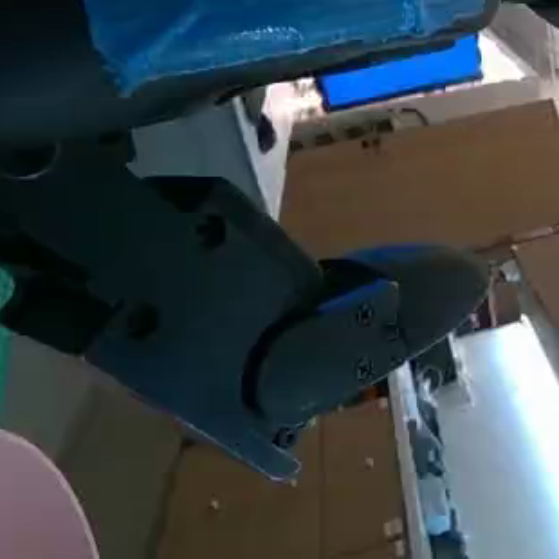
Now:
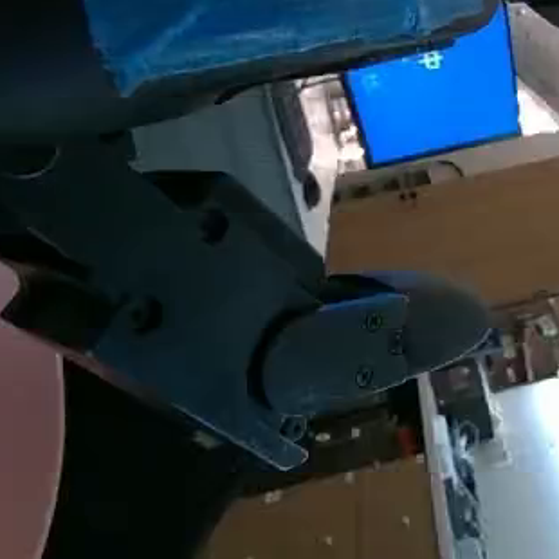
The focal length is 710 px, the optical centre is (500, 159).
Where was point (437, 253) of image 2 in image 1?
[400, 200]
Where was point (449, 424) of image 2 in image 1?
[413, 370]
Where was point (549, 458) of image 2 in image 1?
[511, 400]
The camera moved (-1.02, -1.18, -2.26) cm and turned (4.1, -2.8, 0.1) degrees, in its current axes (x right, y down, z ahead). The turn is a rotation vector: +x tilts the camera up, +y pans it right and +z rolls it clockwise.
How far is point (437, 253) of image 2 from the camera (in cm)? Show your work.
Same point in image 1: (400, 200)
Lens distortion: small
Corrected for the turn = (400, 200) rotated by (-4.1, 2.8, -0.1) degrees = (435, 251)
Shift in x = 435 − 437 = -2 px, too small to triangulate
Estimated depth ≈ 413.9 cm
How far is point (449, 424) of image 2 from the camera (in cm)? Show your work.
Same point in image 1: (413, 370)
Lens distortion: small
Corrected for the turn = (413, 370) rotated by (-4.1, 2.8, -0.1) degrees = (447, 426)
Shift in x = 447 − 449 = -2 px, too small to triangulate
Estimated depth ≈ 327.6 cm
